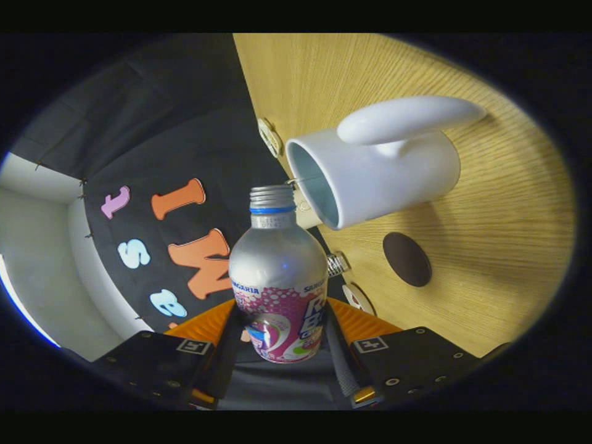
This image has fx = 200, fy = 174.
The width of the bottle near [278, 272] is 2.2 in.
